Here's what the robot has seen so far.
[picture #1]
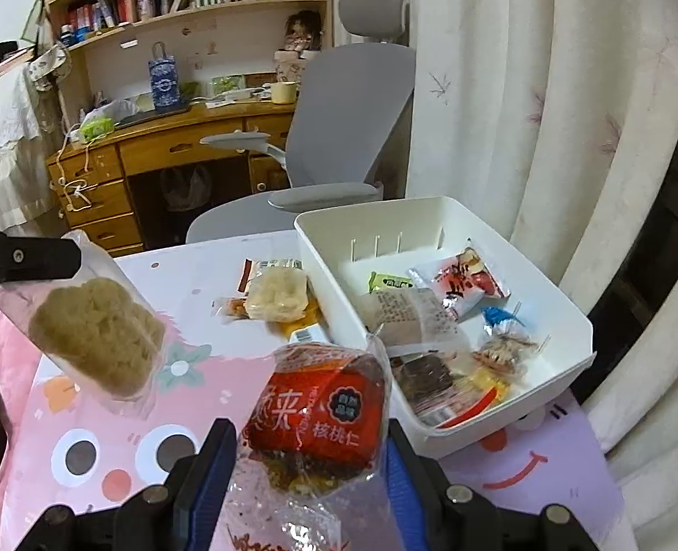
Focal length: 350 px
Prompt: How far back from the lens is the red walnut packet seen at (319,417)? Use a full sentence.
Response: The red walnut packet seen at (319,417) lies at roughly 9.7 cm from the camera.

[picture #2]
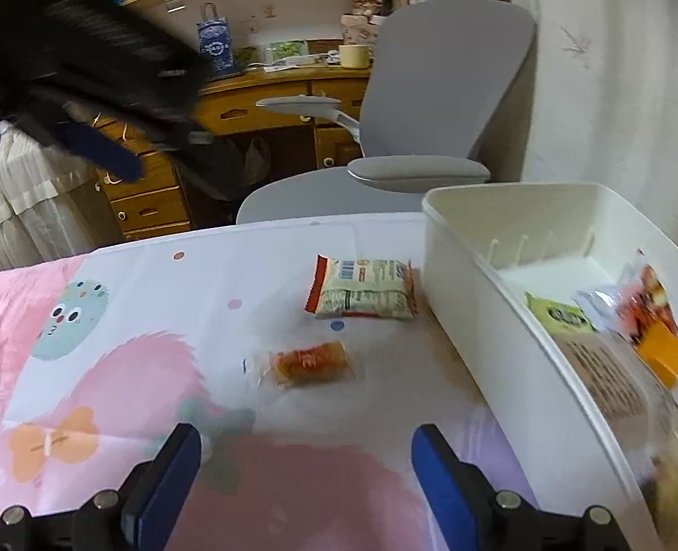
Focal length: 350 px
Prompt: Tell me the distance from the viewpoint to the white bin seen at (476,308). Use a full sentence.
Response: The distance between the lens and the white bin seen at (476,308) is 19.5 cm.

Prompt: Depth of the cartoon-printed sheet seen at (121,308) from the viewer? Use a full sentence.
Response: The scene depth at the cartoon-printed sheet seen at (121,308) is 29.3 cm.

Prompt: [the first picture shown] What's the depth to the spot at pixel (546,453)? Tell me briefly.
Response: The depth of the spot at pixel (546,453) is 27.6 cm.

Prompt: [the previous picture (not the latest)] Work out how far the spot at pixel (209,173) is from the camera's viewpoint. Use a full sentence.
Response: Seen from the camera, the spot at pixel (209,173) lies at a depth of 159.2 cm.

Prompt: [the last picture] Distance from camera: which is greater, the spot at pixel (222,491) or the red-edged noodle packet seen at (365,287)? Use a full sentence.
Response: From the camera's viewpoint, the farther of the spot at pixel (222,491) and the red-edged noodle packet seen at (365,287) is the red-edged noodle packet seen at (365,287).

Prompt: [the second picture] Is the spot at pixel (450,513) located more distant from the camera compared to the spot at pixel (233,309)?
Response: No

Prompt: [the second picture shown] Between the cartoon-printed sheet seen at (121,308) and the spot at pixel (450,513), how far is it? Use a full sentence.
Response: The estimated distance from the cartoon-printed sheet seen at (121,308) to the spot at pixel (450,513) is 33.1 cm.

